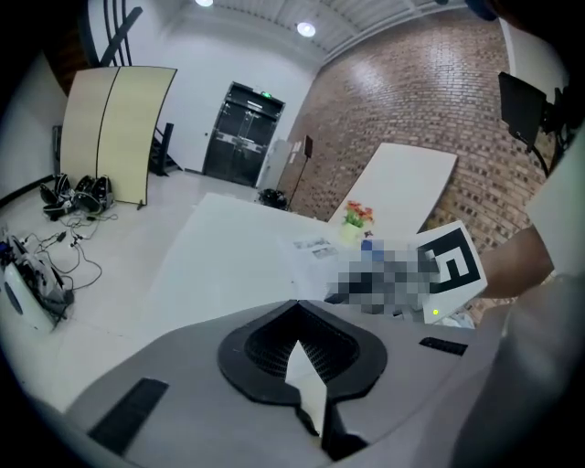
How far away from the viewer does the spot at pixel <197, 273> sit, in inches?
The spot at pixel <197, 273> sits about 7.2 in away.
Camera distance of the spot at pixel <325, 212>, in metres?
Looks like 2.177 m.
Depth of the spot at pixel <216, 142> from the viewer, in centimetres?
369.3 cm from the camera.
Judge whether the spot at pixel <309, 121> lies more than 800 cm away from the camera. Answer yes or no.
no
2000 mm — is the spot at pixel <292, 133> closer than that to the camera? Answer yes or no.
no
